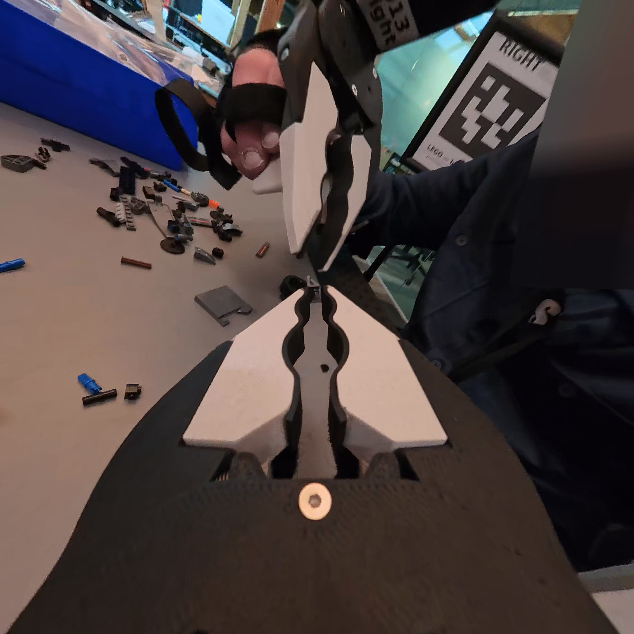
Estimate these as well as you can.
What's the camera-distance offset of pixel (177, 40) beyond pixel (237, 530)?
1742 millimeters
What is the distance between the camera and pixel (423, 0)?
147 millimeters
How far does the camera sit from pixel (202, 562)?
42 millimeters
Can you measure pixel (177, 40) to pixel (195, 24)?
3823 millimeters
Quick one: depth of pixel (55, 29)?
287 millimeters
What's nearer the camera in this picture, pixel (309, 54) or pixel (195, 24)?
Pixel (309, 54)
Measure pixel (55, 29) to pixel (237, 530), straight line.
501 millimeters
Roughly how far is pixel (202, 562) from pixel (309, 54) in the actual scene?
204 millimeters
